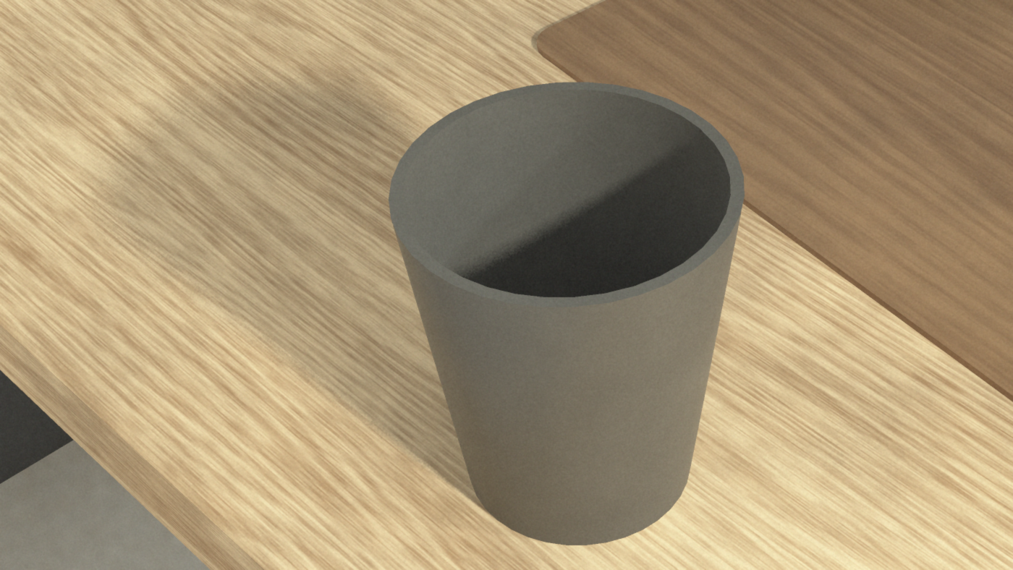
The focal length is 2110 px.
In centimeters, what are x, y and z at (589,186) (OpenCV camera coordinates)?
(2.0, -2.3, 50.2)

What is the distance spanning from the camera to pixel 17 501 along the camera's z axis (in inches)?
71.74

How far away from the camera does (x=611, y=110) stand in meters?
0.489

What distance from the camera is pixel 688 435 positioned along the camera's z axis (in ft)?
1.606

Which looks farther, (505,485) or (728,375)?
(728,375)

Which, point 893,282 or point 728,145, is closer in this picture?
point 728,145

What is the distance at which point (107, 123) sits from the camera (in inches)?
24.99

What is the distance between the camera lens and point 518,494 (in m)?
0.489

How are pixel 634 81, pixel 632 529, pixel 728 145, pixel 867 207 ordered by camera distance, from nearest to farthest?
pixel 728 145, pixel 632 529, pixel 867 207, pixel 634 81

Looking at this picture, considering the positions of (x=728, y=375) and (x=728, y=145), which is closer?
(x=728, y=145)

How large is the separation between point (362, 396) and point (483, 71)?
0.142m

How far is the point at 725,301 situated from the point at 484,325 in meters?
0.132

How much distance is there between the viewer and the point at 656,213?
1.632 ft

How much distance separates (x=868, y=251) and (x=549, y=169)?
0.370 feet

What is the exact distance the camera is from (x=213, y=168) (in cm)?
61.5

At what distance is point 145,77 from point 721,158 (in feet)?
0.809

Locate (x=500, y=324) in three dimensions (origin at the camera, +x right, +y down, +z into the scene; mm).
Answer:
(-1, 8, 441)

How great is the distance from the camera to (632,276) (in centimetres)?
51.2

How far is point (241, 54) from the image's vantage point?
0.658 metres

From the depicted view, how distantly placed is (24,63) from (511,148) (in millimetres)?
229

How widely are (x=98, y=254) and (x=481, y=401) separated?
16.7 cm

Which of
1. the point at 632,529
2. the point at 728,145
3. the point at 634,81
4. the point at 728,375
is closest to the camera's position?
the point at 728,145

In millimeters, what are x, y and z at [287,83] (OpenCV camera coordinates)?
(-67, -62, 645)
